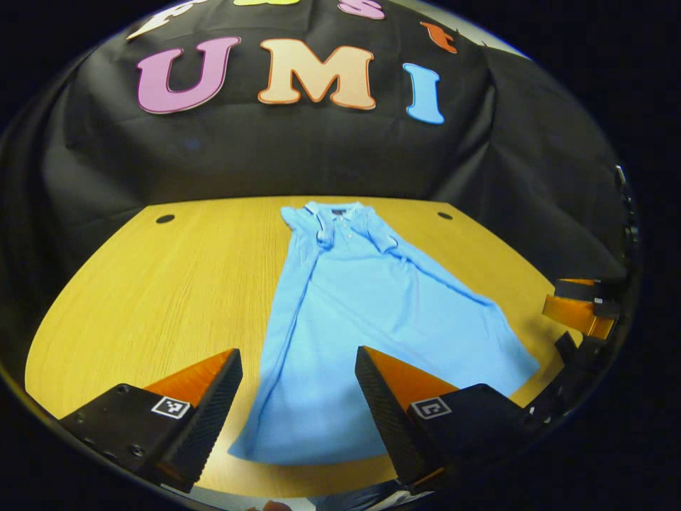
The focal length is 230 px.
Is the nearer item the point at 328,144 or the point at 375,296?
the point at 375,296

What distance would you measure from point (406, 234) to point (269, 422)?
0.460 m

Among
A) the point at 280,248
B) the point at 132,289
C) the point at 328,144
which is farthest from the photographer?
the point at 328,144

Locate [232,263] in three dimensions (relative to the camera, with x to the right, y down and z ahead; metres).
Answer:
(-0.168, 0.014, 0.325)

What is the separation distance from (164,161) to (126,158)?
0.133 metres

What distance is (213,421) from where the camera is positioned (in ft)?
0.211

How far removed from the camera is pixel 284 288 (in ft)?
0.936

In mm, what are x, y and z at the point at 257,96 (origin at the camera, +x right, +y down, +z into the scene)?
(-185, -462, 412)

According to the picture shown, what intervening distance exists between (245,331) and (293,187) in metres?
0.514

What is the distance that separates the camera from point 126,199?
0.424 m

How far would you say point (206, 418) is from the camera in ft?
0.193

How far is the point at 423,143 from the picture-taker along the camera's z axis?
62.2cm

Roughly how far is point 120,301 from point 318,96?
67.5 cm

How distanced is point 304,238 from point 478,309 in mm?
327

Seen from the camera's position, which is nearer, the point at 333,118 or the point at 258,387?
the point at 258,387

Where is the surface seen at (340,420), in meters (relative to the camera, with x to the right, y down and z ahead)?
(0.008, 0.170, 0.155)

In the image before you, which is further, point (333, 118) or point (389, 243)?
point (333, 118)

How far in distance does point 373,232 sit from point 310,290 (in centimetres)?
19.6

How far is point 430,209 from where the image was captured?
67.7 centimetres

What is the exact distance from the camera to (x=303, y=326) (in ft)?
0.804

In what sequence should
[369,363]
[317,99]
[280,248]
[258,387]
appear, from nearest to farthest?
[369,363] → [258,387] → [280,248] → [317,99]

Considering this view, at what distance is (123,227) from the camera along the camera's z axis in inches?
14.63

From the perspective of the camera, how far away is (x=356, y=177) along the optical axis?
66.0 centimetres
